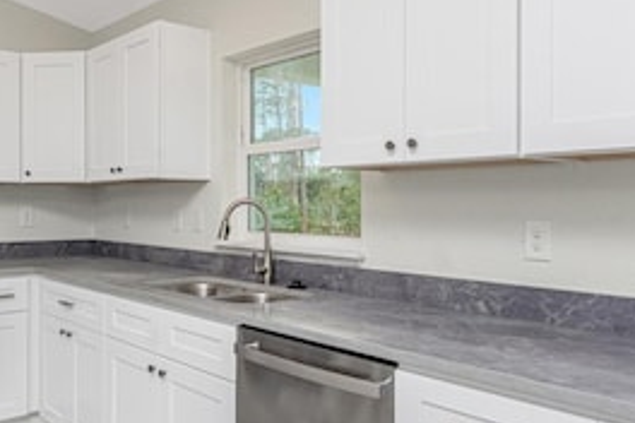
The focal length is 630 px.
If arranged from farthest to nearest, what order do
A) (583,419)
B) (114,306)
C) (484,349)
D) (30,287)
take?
(30,287), (114,306), (484,349), (583,419)

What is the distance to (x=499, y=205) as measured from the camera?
7.17ft

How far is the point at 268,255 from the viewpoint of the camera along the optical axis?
2.76 meters

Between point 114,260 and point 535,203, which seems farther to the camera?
point 114,260

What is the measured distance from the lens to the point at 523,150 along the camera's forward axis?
1.77m

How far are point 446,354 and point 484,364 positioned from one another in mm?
101

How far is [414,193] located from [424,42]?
0.63 meters

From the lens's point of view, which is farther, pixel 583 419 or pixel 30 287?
pixel 30 287

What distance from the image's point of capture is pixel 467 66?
187 cm

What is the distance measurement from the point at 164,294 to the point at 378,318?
2.88ft

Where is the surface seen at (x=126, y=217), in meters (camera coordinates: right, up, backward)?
(-1.23, -0.04, -3.90)

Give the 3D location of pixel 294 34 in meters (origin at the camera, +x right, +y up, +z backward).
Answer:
(-0.12, 0.78, -2.82)

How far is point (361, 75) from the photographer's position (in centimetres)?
212

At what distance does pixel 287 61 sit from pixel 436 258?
4.23 ft

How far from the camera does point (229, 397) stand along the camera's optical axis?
206cm

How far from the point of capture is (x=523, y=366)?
1470mm

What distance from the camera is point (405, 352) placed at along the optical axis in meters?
1.58

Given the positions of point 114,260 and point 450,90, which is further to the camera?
point 114,260

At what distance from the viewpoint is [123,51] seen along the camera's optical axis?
3.33 m

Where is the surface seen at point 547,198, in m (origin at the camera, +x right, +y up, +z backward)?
(0.68, 0.04, -2.07)

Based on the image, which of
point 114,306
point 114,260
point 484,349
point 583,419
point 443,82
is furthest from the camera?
point 114,260

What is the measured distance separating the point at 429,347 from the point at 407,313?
511 millimetres

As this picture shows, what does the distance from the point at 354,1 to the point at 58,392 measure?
2309mm
